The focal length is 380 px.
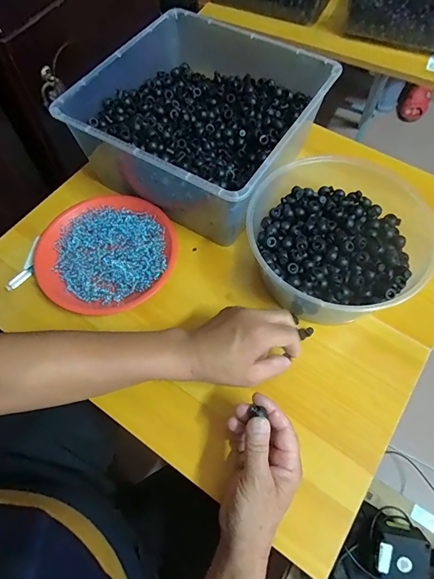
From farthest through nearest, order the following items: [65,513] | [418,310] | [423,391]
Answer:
[423,391] > [418,310] > [65,513]

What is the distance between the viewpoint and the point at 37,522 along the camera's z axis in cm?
32.3

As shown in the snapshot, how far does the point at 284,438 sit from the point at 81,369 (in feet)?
0.70

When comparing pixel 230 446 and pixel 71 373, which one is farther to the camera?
pixel 230 446

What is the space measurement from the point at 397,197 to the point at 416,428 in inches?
29.79

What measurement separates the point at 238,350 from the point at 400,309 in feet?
0.85

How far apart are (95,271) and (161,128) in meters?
0.24

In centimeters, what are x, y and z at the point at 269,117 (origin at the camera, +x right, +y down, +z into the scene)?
(8.2, -26.9, 59.9)

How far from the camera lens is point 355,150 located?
23.78 inches

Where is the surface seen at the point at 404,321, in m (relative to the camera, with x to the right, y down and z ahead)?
(0.251, 0.043, 0.512)

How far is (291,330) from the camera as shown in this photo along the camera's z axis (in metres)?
0.42

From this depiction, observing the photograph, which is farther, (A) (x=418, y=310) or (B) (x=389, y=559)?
(B) (x=389, y=559)

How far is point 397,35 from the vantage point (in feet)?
2.69

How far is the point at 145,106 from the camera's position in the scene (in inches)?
23.82

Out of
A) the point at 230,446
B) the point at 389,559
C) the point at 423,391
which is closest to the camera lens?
the point at 230,446

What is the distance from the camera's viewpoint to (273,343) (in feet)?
1.33

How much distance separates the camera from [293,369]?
49.0 cm

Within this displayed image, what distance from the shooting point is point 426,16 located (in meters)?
0.87

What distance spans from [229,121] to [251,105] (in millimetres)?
46

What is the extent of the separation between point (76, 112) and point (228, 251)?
0.973ft

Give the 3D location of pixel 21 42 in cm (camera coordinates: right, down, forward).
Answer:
(-28.6, -36.2, 55.9)

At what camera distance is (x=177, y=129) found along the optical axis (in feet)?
1.92

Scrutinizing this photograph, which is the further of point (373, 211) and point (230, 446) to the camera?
point (373, 211)
